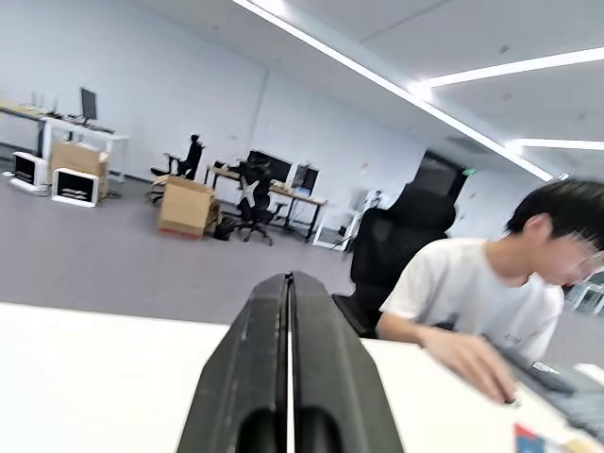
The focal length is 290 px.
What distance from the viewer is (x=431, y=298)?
0.775 meters

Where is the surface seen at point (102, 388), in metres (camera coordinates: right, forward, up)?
(-0.190, 0.276, -0.137)

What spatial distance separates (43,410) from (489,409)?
0.582 m

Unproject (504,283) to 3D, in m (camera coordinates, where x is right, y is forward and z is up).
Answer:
(0.523, 0.735, -0.096)

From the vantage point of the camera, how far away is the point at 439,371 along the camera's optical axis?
555mm

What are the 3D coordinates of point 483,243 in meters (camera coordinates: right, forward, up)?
(0.495, 0.774, 0.006)

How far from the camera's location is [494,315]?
0.753 m

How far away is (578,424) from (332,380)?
2.343 feet

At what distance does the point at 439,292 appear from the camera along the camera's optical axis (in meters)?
0.766

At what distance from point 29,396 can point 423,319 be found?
0.800 meters

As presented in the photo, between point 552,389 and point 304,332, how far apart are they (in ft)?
2.920

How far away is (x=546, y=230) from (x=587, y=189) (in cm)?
10.7

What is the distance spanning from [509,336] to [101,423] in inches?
36.05

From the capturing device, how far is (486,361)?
53.5cm

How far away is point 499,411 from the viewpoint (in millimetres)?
467

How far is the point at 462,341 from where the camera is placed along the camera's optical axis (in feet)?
1.973

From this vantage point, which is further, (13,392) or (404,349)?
(404,349)

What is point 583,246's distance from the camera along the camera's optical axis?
574 mm

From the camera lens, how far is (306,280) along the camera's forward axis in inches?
3.38
